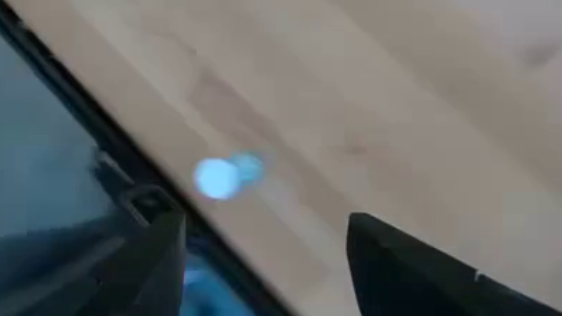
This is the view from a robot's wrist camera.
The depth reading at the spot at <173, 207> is 366 mm.
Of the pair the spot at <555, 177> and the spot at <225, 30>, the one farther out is the spot at <225, 30>.
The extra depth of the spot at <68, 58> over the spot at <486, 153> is 94 mm.
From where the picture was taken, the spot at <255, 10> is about 341 mm away.
